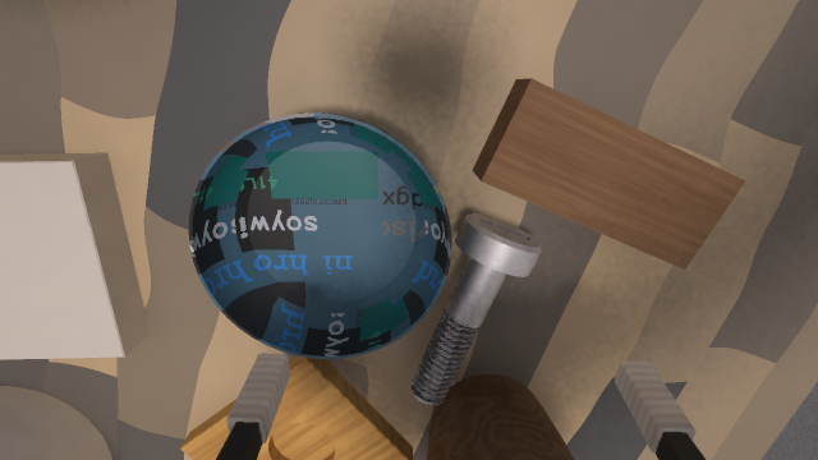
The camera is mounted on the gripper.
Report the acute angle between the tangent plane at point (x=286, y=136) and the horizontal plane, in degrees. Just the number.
53
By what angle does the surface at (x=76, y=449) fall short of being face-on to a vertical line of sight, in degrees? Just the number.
85
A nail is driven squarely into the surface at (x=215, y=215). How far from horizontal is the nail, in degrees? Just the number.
24
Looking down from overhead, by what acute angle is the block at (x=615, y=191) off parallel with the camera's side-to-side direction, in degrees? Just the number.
23
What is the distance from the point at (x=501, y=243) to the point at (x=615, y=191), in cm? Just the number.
4
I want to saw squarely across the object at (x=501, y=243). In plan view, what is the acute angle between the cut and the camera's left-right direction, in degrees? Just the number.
23
